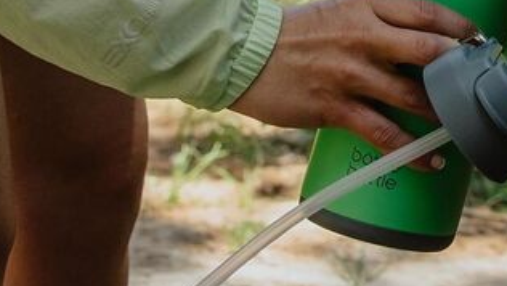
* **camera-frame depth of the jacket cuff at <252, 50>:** 1.42 meters
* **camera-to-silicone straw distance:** 1.50 meters
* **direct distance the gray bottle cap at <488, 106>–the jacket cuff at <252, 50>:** 0.15 meters
